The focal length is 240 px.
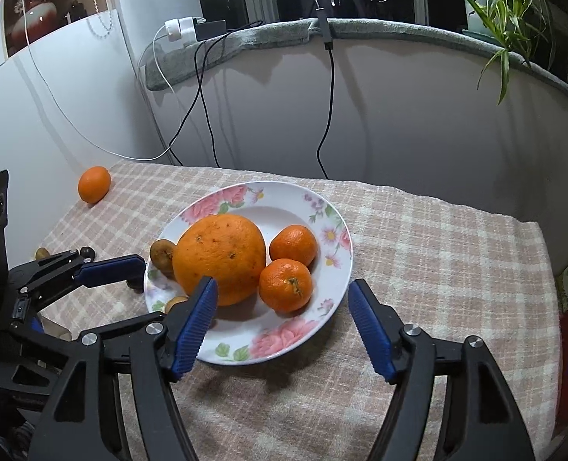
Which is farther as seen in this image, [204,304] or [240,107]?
[240,107]

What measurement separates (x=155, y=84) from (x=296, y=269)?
1.783ft

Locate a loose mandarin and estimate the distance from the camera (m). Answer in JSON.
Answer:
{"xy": [94, 184], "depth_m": 0.326}

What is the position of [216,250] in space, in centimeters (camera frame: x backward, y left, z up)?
(-15.1, 4.4, -1.3)

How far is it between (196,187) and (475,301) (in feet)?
1.159

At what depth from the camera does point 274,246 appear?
0.181 m

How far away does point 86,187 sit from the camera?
317 millimetres

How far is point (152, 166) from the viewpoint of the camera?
0.382 meters

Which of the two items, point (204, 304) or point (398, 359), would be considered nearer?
point (398, 359)

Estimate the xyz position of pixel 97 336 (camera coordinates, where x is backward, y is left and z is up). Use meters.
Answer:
(-0.061, 0.069, -0.040)

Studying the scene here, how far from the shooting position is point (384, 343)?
2.72 inches

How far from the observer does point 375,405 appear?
4.65 inches

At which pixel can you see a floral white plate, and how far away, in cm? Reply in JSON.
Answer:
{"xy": [329, 286], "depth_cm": 16.0}

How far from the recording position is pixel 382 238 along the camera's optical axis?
0.214 meters

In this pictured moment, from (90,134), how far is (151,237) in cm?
37.4

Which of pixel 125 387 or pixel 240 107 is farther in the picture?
pixel 240 107

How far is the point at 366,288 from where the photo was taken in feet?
0.345

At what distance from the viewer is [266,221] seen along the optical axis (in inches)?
9.15

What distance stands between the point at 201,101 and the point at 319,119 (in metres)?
0.259
